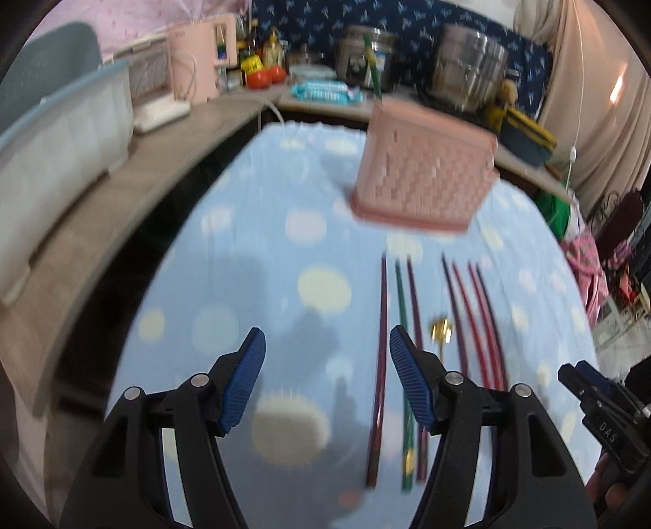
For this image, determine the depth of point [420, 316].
around 24 cm
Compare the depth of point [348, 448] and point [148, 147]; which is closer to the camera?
point [348, 448]
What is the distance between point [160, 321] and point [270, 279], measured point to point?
around 12 cm
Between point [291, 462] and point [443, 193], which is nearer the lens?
point [291, 462]
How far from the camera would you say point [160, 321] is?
around 20 cm
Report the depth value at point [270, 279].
around 24 cm
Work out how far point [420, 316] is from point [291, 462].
around 18 cm
